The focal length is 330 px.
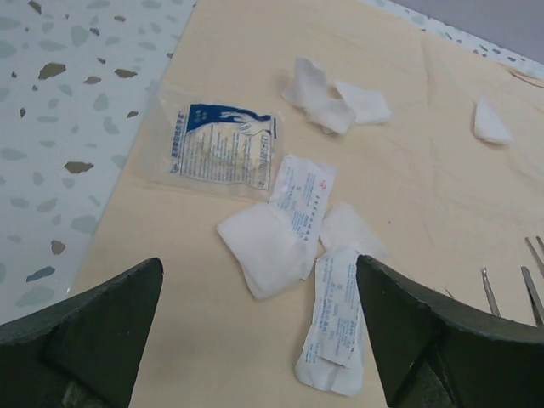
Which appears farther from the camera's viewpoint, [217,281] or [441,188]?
[441,188]

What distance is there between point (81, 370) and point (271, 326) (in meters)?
0.174

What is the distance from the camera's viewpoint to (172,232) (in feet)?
0.830

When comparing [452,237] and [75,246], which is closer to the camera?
[75,246]

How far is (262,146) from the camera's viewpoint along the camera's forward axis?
0.300m

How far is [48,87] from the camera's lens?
0.274 meters

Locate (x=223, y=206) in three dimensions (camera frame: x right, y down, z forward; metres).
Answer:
(-0.045, -0.001, 0.275)

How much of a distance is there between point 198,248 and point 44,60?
0.214 metres

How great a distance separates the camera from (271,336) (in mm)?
243

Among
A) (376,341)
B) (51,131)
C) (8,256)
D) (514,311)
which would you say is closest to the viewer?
(376,341)

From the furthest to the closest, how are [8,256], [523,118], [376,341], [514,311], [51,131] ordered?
[523,118]
[514,311]
[51,131]
[8,256]
[376,341]

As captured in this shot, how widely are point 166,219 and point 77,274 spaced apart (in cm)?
7.0

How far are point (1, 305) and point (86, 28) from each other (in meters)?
0.256

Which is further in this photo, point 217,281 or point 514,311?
point 514,311

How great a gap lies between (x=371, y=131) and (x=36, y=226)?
321 millimetres

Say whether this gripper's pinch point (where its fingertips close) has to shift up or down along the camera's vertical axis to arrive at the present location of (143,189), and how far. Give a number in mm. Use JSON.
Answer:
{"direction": "up", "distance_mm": 38}

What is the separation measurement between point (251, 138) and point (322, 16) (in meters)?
0.250

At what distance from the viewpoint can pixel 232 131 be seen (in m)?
0.296

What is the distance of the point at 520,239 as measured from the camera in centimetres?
37.2

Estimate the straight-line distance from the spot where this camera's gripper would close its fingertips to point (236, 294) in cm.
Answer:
11.0

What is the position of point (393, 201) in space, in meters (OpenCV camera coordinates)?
(0.117, -0.006, 0.335)

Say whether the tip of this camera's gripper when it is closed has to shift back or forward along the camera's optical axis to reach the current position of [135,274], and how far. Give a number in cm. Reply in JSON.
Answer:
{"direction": "back", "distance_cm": 2.9}

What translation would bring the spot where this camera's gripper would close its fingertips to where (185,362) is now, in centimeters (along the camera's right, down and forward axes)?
(-5.3, 7.9, 7.1)

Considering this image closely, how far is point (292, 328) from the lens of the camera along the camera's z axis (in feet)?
0.820

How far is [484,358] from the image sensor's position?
0.060m

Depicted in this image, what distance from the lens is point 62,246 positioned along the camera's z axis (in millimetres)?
226

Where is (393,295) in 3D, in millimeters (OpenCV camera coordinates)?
(37, 28, 104)
